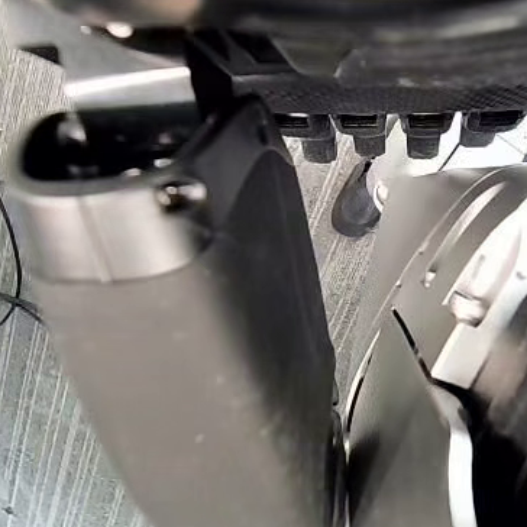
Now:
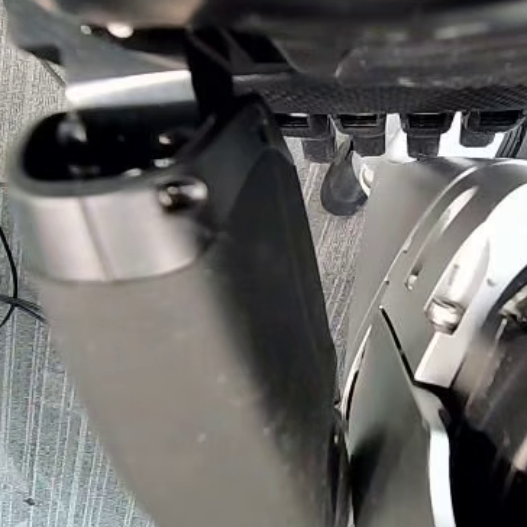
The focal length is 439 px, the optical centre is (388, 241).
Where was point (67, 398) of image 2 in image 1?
[57, 405]
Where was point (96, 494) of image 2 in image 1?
[76, 508]
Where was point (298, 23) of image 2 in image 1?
on the gripper
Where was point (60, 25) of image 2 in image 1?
on the gripper
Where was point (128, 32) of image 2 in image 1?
on the gripper
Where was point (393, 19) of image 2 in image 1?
on the gripper
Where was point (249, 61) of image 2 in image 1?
on the gripper
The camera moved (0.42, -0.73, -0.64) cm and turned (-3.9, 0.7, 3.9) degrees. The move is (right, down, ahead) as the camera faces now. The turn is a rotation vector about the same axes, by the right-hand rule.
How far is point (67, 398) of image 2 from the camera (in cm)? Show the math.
In image 1: (57, 405)
Lens distortion: small
Without the rotation = (57, 405) rotated by (3.9, -0.7, -3.9) degrees = (68, 395)
Shift in y = 395 - 398 = -3 px, too small to triangulate
Depth ≈ 76.7 cm
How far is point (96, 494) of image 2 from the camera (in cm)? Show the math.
In image 1: (76, 508)
Lens distortion: small
Without the rotation = (76, 508) rotated by (3.9, -0.7, -3.9) degrees = (98, 490)
Shift in y = 490 - 494 = -4 px, too small to triangulate
Depth ≈ 87.1 cm
